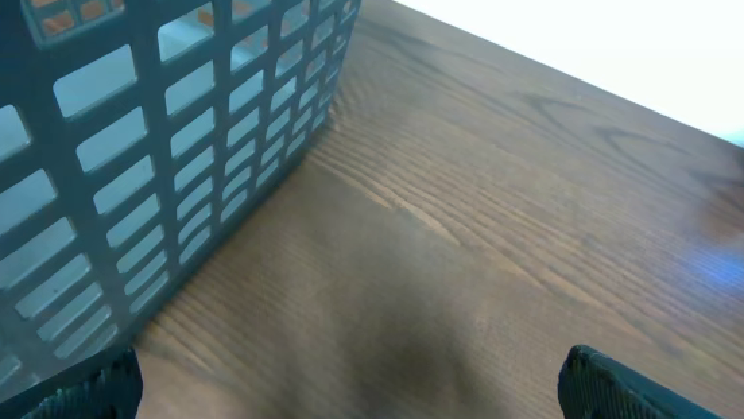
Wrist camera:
To bring the tool in line with the basket seen at x=123, y=90, nudge it left.
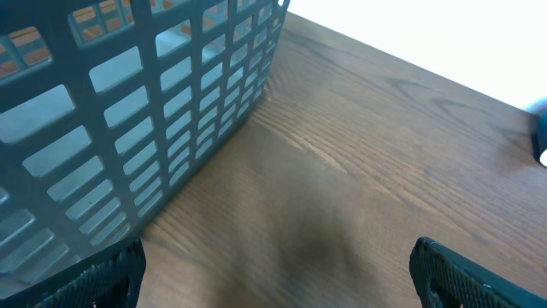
To bring the tool in line with the basket seen at x=133, y=75, nudge it left.
